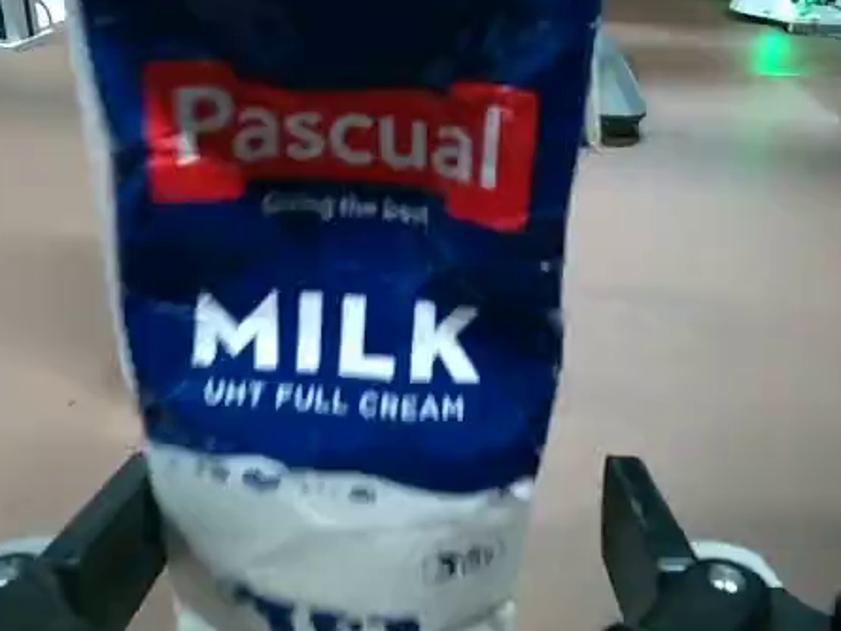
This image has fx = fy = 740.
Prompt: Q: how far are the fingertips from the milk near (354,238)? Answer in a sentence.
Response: The gap between the jaw tips and the milk near (354,238) is about 2.8 inches.

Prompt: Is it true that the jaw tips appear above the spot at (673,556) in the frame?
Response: Yes.

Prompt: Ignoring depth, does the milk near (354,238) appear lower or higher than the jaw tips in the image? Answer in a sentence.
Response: The milk near (354,238) is higher in the image.

